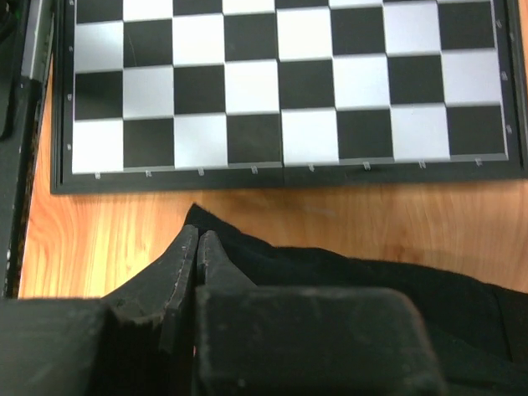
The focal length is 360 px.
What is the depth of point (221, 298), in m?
0.034
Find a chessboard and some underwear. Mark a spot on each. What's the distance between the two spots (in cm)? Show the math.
Chessboard: pixel (281, 86), depth ≈ 24.1 cm
Underwear: pixel (440, 300), depth ≈ 23.1 cm
Offset across the image ≈ 17.4 cm
Depth offset = 24.1 − 23.1 = 1.0 cm
Straight-line distance = √(offset across the image² + depth offset²) = √(17.4² + 1.0²) = 17.4 cm
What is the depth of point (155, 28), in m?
0.250
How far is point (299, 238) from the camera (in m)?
0.251
